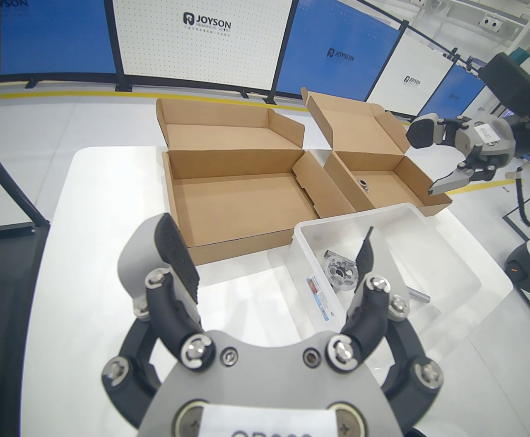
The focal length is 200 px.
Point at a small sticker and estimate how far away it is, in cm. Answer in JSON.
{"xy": [313, 284], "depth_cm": 27.4}
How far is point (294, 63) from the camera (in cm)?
193.1
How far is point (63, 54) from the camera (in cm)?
139.3
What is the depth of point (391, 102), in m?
2.55
